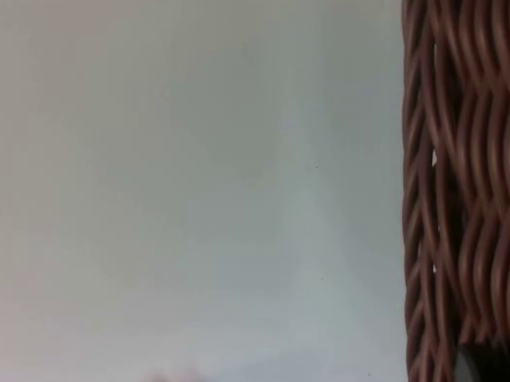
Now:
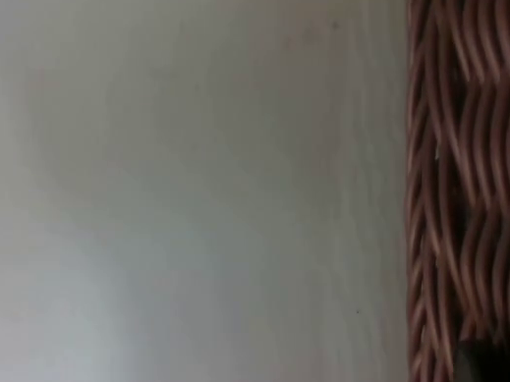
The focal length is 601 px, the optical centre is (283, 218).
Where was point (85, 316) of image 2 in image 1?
[220, 252]
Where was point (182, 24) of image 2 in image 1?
[266, 160]
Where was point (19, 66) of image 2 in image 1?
[217, 166]
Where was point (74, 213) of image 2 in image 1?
[223, 214]
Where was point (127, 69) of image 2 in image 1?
[247, 171]
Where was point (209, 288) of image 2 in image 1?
[263, 254]
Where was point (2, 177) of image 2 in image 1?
[205, 198]
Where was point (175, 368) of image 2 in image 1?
[247, 283]
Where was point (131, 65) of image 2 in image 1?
[248, 170]
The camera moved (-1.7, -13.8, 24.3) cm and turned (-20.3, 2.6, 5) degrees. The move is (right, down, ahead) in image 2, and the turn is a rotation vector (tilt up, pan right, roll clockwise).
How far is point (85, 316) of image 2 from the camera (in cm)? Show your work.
In image 1: (220, 252)
Lens distortion: small
Without the rotation = (220, 252) rotated by (20.3, -2.6, -5) degrees = (182, 40)
Parallax in y = 40 - 316 = -276 px
Pixels from centre = 40 - 218 = -178 px
Depth = (focal length * move down - pixels from centre * move ahead) / parallax = (601 * (-13.8) - (-178) * 24.3) / (-276) = (-8293.8 - (-4325.4)) / (-276) = -3968.4 / (-276) = 14.4 cm
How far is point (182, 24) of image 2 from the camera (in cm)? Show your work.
In image 1: (266, 160)
Lens distortion: small
Without the rotation = (266, 160) rotated by (20.3, -2.6, -5) degrees = (220, -70)
Parallax in y = -70 - 24 = -94 px
Pixels from centre = -70 - 218 = -288 px
Depth = (focal length * move down - pixels from centre * move ahead) / parallax = (601 * (-13.8) - (-288) * 24.3) / (-94) = (-8293.8 - (-6998.4)) / (-94) = -1295.4 / (-94) = 13.8 cm
